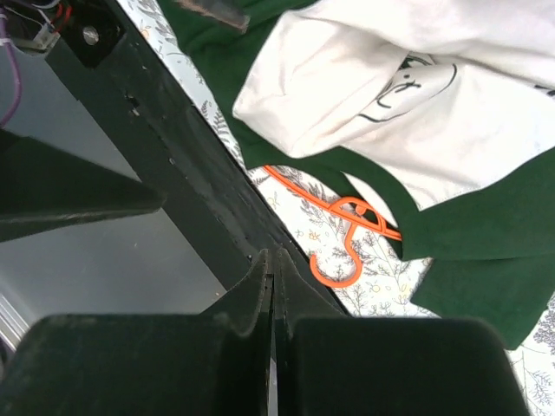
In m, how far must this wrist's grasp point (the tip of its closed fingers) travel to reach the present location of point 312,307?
0.068

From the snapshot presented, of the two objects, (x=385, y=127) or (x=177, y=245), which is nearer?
(x=385, y=127)

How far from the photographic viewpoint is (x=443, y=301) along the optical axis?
367 millimetres

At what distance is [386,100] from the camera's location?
27.2 cm

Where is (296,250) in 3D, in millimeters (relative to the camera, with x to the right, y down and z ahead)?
(22, 46, 412)

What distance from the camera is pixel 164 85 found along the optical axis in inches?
15.44

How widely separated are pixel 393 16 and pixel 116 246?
17.20 inches

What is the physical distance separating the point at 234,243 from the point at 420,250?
0.216m

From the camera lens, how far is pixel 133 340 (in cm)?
3.2

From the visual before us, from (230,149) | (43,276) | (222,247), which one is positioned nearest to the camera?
(230,149)

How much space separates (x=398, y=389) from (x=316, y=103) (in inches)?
9.97

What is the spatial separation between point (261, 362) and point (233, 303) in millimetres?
32

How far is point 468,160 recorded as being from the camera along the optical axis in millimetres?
293

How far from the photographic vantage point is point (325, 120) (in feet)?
0.904

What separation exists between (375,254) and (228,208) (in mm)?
181

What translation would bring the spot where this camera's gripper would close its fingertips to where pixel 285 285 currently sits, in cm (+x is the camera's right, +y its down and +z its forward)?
(0.4, 0.2, -5.1)

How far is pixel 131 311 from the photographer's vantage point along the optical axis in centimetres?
50.8

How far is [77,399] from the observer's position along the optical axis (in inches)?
1.16

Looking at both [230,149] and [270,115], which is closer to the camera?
[270,115]

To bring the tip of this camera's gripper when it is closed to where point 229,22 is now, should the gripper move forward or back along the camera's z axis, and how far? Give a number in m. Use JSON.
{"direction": "back", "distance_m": 0.043}

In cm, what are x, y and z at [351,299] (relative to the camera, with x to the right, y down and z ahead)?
(8.9, 10.6, 41.0)

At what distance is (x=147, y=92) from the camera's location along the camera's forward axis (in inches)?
15.74

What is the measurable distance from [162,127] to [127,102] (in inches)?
2.16

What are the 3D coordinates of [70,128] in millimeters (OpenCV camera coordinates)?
(-272, -109, 442)

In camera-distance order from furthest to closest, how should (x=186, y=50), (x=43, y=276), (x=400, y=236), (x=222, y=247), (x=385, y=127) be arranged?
(x=43, y=276)
(x=222, y=247)
(x=400, y=236)
(x=385, y=127)
(x=186, y=50)

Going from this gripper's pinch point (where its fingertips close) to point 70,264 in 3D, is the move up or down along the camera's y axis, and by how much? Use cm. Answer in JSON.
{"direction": "down", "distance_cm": 6.2}

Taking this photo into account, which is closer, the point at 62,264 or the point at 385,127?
the point at 385,127
